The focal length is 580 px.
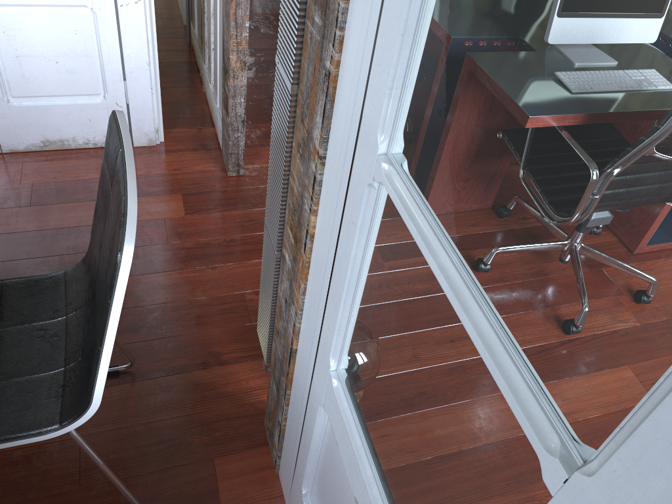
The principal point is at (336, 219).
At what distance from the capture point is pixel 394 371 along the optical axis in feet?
2.46

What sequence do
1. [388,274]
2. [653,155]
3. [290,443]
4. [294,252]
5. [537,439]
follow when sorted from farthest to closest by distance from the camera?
1. [290,443]
2. [294,252]
3. [388,274]
4. [537,439]
5. [653,155]

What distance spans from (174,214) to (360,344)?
1591 millimetres

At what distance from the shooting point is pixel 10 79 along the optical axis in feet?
7.39

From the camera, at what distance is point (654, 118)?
1.10ft

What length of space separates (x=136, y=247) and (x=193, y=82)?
49.5 inches

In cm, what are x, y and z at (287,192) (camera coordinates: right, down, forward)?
(-9, -5, 113)

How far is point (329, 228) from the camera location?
91 centimetres

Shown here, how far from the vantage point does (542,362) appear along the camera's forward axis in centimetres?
46

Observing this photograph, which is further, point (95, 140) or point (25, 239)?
point (95, 140)

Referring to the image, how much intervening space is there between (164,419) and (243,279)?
583 mm

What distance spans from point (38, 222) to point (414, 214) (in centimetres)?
194

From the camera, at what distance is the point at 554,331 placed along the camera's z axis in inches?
17.3

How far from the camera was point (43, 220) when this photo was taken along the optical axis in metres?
2.17

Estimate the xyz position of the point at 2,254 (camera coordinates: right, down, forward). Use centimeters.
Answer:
(-116, 12, 203)

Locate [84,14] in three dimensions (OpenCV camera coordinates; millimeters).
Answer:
(-942, -767, 2176)

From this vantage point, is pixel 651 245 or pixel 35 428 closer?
pixel 651 245

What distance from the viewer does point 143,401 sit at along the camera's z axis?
1.69 metres

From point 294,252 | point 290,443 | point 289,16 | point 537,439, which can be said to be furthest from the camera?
point 290,443

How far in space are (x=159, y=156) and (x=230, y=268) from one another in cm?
74

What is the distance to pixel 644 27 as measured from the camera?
1.10 ft

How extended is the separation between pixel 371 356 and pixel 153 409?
3.55 feet

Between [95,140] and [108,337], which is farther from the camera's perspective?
[95,140]
